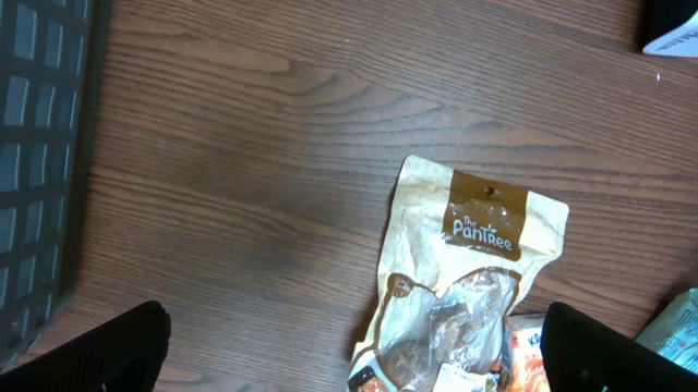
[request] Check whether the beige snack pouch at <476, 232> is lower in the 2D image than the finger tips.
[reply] no
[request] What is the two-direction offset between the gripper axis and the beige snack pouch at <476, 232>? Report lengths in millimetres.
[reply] right by 102, down by 80
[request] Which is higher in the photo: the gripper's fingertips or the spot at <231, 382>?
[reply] the gripper's fingertips
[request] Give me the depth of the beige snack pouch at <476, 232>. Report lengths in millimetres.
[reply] 288
